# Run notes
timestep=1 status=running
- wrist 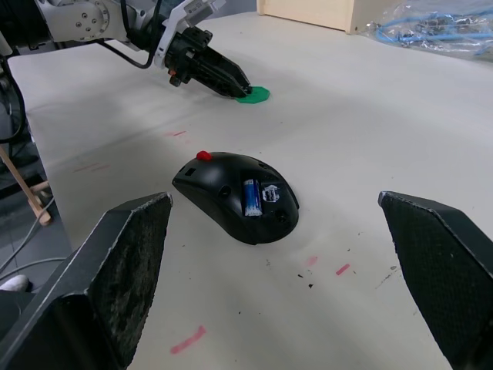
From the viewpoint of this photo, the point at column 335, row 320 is 6.5 in away.
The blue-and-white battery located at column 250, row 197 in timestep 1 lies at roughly 8.4 in from the camera.
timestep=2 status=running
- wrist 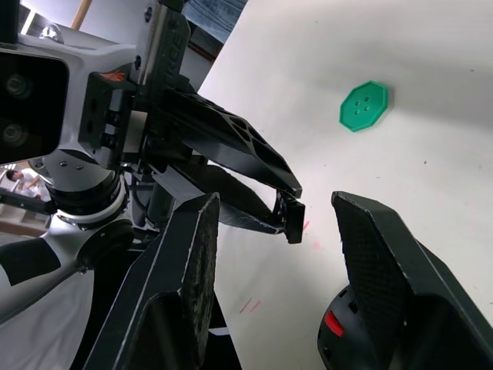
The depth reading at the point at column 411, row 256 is 2.5 in.
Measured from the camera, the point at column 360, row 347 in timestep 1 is 6.0 in away.
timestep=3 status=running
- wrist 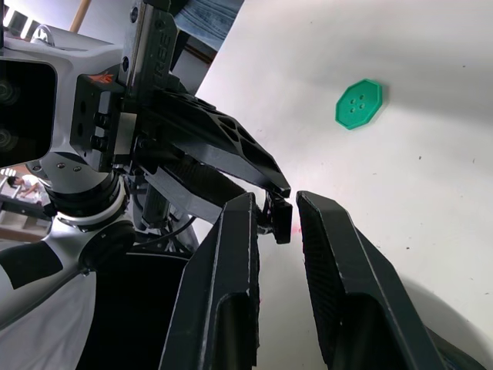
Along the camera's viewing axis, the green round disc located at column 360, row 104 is 10.4 in out.
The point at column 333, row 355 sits 2.6 in from the camera.
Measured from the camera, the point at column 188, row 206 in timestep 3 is 5.2 in away.
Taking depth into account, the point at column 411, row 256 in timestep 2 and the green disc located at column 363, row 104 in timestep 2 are 8.9 in apart.
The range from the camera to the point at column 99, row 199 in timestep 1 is 10.1 in.
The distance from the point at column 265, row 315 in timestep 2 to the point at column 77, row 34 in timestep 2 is 10.2 in.
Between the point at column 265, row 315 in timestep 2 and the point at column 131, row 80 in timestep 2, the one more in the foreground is the point at column 131, row 80 in timestep 2.
